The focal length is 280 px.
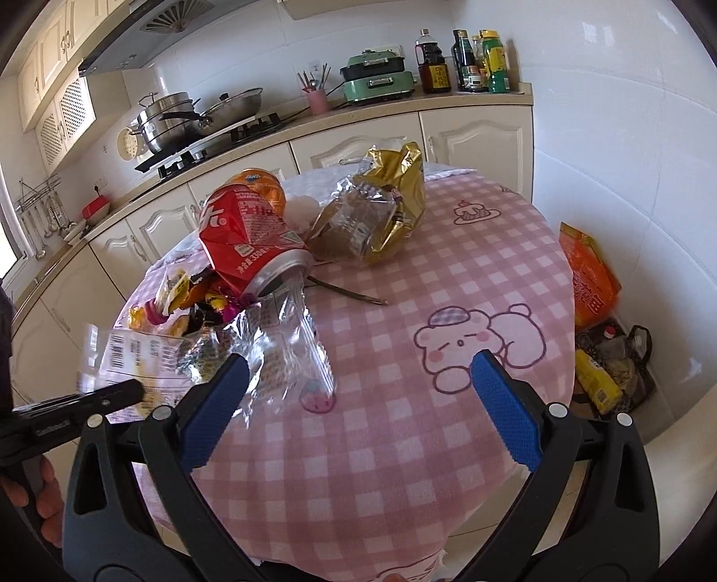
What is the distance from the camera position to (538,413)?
6.4 centimetres

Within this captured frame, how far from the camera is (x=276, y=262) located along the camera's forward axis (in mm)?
178

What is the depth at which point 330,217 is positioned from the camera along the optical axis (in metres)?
0.24

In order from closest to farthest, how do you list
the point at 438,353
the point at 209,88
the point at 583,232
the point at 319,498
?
the point at 319,498
the point at 438,353
the point at 583,232
the point at 209,88

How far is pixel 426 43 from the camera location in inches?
30.00

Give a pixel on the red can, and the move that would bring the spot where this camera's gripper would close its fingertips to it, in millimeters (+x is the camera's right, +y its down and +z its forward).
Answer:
(244,237), offset (-85, -65, 60)

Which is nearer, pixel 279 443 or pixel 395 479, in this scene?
pixel 395 479

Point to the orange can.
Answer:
(265, 188)

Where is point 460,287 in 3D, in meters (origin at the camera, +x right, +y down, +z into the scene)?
(0.072, 0.008, 0.191)

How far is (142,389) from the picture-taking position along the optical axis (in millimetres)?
147

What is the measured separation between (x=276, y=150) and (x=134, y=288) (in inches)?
42.57

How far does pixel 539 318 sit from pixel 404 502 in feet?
0.44

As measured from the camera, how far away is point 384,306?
0.20 metres

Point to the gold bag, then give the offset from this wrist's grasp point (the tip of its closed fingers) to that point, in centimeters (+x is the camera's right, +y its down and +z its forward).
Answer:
(395, 202), offset (2.6, -9.4, 7.9)

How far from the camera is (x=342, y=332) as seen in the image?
0.19 metres

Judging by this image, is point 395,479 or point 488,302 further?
point 488,302

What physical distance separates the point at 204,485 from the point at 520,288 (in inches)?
9.61

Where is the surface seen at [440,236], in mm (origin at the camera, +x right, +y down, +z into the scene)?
(75, -37, 249)

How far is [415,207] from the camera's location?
233 millimetres

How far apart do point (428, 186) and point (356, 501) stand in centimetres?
34.5
